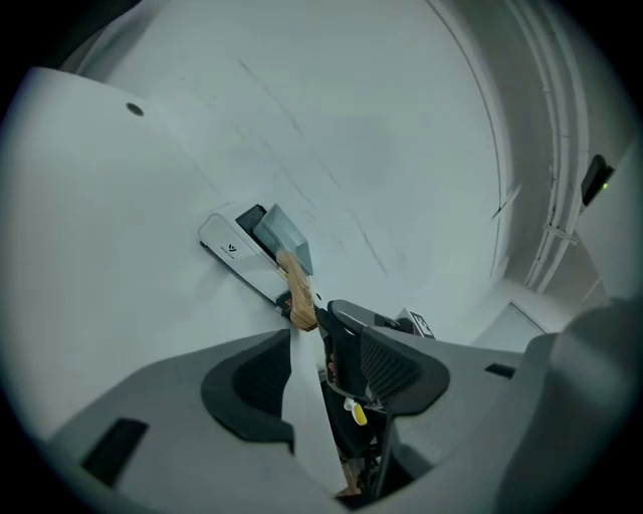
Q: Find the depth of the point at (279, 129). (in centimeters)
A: 37
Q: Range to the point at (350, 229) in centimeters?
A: 57
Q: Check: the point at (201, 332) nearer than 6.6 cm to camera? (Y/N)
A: N.
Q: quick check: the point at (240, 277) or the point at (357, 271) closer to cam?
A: point at (240, 277)
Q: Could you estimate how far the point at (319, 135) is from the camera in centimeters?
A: 40
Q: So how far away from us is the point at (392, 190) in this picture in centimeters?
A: 54
